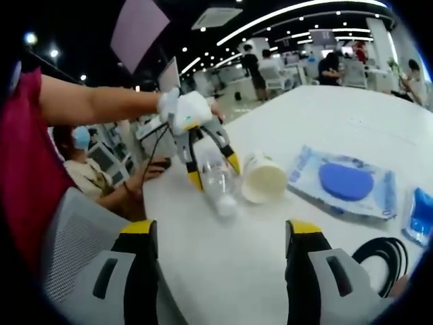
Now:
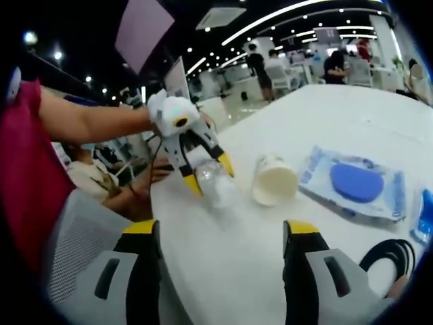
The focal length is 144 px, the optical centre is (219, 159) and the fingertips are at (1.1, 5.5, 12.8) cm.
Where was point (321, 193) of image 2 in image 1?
[309, 192]
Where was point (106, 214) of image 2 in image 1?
[101, 212]
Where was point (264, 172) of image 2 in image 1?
[253, 171]
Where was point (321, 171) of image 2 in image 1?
[309, 170]
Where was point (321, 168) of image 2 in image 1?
[310, 168]
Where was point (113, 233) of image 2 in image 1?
[107, 232]
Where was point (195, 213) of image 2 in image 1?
[194, 211]
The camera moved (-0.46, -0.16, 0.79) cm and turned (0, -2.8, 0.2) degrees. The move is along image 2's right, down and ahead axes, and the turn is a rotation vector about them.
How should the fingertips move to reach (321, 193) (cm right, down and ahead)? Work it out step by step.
In image 1: (309, 192)
Lens distortion: too large to triangulate
Estimated depth ~ 17.3 cm
Right of the camera ~ 15.4 cm
Down from the camera ~ 5.2 cm
Offset = (right, down, depth) - fingertips = (15.4, 5.2, 17.3) - (1.1, 5.5, 12.8) = (14.3, -0.3, 4.5) cm
Between the fingers? no
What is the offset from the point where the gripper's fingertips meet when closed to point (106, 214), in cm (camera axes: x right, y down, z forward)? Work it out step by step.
In image 1: (101, 212)
Lens distortion: too large to triangulate
Estimated depth ~ 18.8 cm
Right of the camera ~ -20.6 cm
Down from the camera ~ 10.0 cm
Offset = (right, down, depth) - fingertips = (-20.6, 10.0, 18.8) - (1.1, 5.5, 12.8) = (-21.7, 4.5, 6.0) cm
Between the fingers? no
